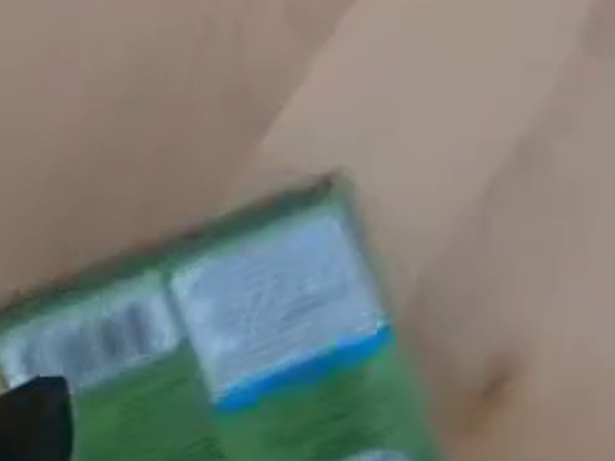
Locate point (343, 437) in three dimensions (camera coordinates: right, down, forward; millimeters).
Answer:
(6, 38, 145)

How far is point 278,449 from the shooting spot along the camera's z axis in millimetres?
144

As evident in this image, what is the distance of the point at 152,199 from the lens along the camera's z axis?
0.174 meters

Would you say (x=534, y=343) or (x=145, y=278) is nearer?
(x=145, y=278)

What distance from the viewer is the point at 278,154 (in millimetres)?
176

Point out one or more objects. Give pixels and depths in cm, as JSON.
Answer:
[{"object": "green-yellow crayon box", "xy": [239, 437], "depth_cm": 14.4}]

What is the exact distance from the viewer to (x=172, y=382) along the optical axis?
0.144m

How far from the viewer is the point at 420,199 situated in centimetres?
17.8

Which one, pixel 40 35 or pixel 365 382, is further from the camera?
pixel 40 35

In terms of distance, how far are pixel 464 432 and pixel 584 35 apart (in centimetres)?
9.2

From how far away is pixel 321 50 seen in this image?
178mm

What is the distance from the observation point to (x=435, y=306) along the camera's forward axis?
177mm

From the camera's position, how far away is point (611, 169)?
0.181 metres

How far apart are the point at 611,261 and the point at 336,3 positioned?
0.273ft

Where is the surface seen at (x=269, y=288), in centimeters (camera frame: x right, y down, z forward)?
(-0.7, 1.1, 14.7)

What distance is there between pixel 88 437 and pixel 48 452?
1.91 inches

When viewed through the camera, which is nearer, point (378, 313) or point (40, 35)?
point (378, 313)

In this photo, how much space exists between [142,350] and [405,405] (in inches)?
1.93
